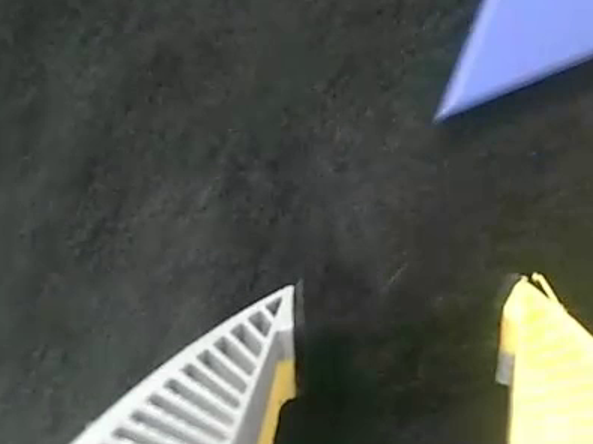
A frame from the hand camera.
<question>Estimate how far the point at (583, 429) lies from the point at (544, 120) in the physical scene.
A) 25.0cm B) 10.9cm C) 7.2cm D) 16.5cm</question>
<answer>C) 7.2cm</answer>
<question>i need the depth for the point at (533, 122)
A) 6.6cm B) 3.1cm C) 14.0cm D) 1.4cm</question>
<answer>C) 14.0cm</answer>
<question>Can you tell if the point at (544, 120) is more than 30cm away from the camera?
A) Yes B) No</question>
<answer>B) No</answer>
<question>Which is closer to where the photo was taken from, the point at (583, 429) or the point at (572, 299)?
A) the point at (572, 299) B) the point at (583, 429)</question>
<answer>B) the point at (583, 429)</answer>
